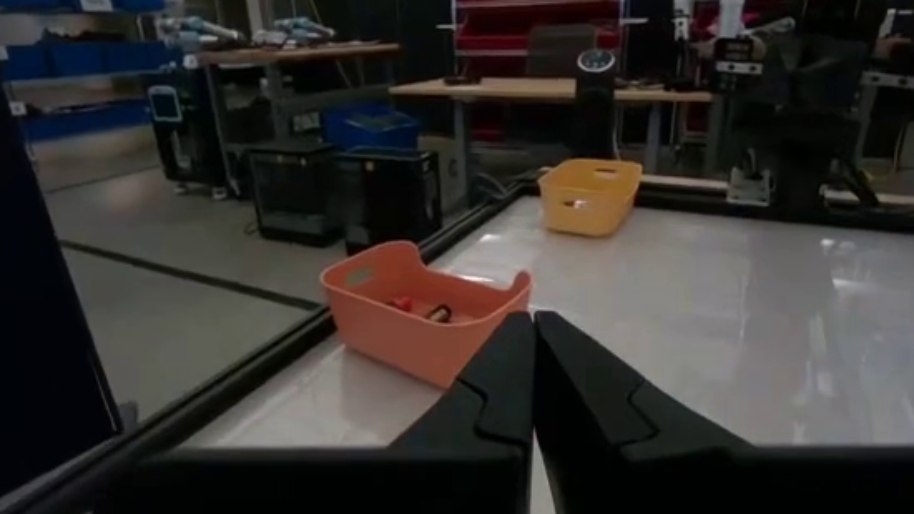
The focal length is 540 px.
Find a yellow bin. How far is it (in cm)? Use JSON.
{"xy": [580, 213], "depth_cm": 63.4}
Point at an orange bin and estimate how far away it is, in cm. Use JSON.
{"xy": [429, 348], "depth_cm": 35.7}
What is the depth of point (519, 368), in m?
0.08
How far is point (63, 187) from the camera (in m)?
4.15
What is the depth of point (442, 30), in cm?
411.6
